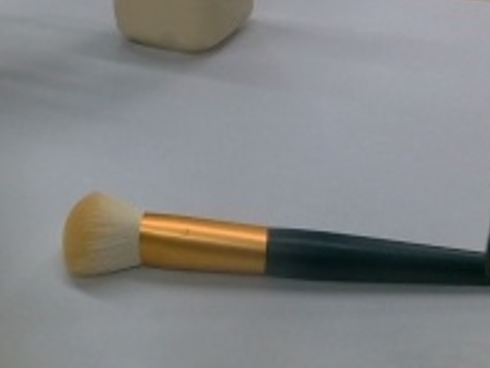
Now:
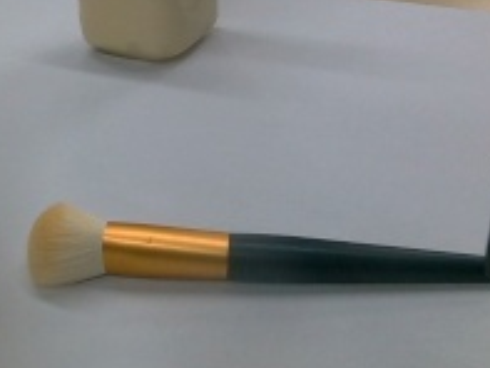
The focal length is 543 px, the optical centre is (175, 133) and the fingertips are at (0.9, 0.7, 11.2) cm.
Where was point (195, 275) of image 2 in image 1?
[229, 268]
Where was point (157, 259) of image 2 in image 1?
[193, 252]
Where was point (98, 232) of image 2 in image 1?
[135, 222]
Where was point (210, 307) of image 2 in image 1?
[240, 301]
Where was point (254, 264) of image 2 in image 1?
[288, 259]
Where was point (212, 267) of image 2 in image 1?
[248, 261]
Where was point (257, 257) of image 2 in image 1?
[292, 252]
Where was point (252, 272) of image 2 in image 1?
[285, 267]
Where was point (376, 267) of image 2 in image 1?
[398, 264]
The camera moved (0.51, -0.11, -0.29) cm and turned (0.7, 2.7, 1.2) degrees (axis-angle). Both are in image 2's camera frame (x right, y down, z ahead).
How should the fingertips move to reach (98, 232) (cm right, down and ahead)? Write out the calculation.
Match in image 1: (135, 222)
Lens distortion: small
Corrected for the turn = (135, 222) rotated by (-0.7, -2.7, -1.2) degrees = (111, 230)
Disparity in x = 111 - 98 = 13 px
Pixels from centre = 111 - 175 = -64 px
Depth = (focal length * move right - pixels from centre * move ahead) / disparity = (543 * 0.51 - (-64) * (-0.29)) / 13 = (276.93 - 18.56) / 13 = 258.37 / 13 = 19.9 cm
Right of the camera = (x - centre x) * depth / focal length = (98 - 175) * 19.9 / 543 = -2.8 cm
Down from the camera = (y - centre y) * depth / focal length = (232 - 133) * 19.9 / 543 = 3.6 cm
Offset = (right, down, depth) - fingertips = (-2.8, 3.6, 19.9) - (0.9, 0.7, 11.2) = (-3.7, 2.9, 8.7) cm
Would closing now pinch that exact spot? no
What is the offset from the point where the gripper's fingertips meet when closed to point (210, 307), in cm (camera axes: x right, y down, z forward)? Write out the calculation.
Match in image 1: (240, 301)
Lens distortion: small, but there's too little parallax to triangulate reliably
Depth: about 19.2 cm
Right of the camera = (x - centre x) * depth / focal length = (210 - 175) * 19.2 / 543 = 1.2 cm
Down from the camera = (y - centre y) * depth / focal length = (307 - 133) * 19.2 / 543 = 6.2 cm
Offset = (right, down, depth) - fingertips = (1.2, 6.2, 19.2) - (0.9, 0.7, 11.2) = (0.3, 5.5, 8.0) cm
Would closing now pinch that exact spot? no
